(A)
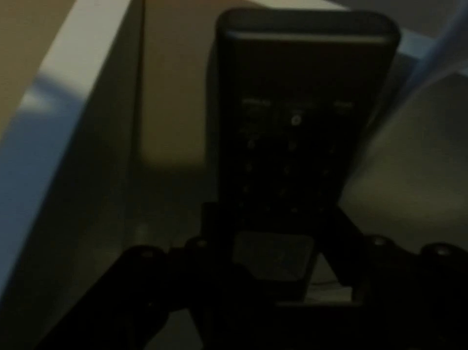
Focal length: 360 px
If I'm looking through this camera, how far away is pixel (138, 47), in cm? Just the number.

12.8

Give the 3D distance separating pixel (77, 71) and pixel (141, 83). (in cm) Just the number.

5.8

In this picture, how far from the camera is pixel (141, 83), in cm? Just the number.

14.4

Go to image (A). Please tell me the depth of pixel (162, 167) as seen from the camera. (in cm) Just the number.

19.2

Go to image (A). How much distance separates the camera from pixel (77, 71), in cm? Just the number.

8.7

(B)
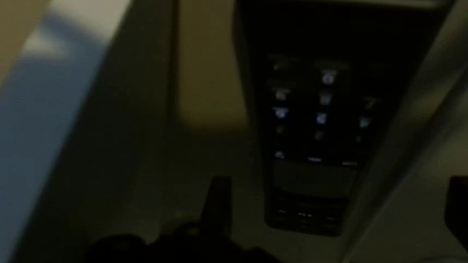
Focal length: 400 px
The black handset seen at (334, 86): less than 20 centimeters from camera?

yes

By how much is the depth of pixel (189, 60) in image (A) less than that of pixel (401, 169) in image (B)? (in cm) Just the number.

5.2

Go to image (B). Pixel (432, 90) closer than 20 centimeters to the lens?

yes

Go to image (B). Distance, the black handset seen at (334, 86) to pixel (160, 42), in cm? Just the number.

5.4

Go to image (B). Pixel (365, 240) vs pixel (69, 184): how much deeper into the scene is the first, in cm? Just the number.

20.7

